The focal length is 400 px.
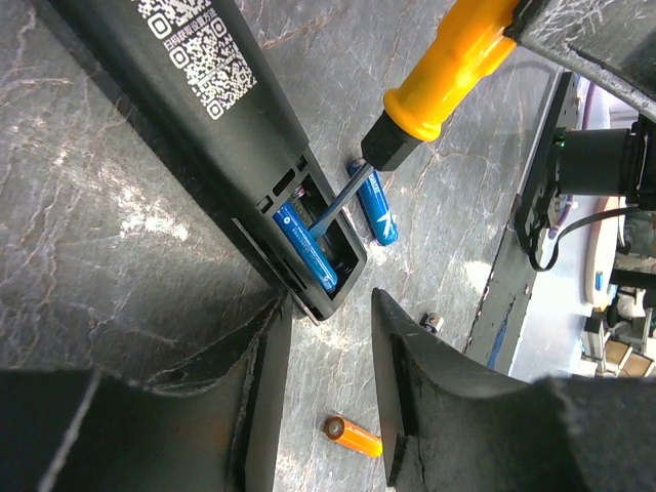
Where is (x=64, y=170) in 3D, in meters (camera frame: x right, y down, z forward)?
(-0.063, -0.018, 0.093)

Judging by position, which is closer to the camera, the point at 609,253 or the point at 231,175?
the point at 231,175

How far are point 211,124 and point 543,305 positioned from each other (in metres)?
0.467

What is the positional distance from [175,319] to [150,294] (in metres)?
0.012

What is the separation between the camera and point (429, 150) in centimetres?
22.4

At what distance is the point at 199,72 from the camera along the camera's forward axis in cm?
9.9

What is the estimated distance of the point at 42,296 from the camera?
9.3 centimetres

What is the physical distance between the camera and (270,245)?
0.131 metres

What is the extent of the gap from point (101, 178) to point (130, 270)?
0.98 inches

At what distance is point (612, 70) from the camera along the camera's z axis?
0.333ft

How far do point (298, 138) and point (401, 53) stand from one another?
3.75 inches

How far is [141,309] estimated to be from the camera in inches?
4.39

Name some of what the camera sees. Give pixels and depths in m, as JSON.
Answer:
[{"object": "black remote", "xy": [205, 134], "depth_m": 0.103}]

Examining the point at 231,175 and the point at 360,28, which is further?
the point at 360,28

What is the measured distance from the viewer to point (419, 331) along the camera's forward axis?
10.4 centimetres

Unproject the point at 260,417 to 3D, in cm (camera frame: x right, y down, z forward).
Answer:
(-1.7, 3.9, 9.0)

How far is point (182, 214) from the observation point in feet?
0.385

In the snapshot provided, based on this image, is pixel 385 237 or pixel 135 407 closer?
pixel 135 407
